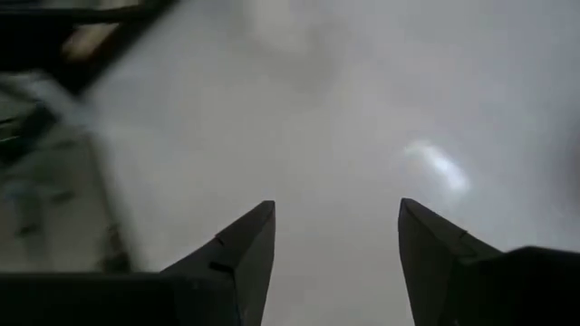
Question: Please identify which of the point at (243, 264) and the point at (131, 77) is nearest the camera.
Answer: The point at (243, 264)

Question: How much distance lies between the point at (457, 168) and the point at (243, 264), point to point? No need to be exact.
Answer: Roughly 29 cm

Question: what is distance of the point at (514, 101) to the camera
No need to be exact.
Answer: Roughly 29 cm

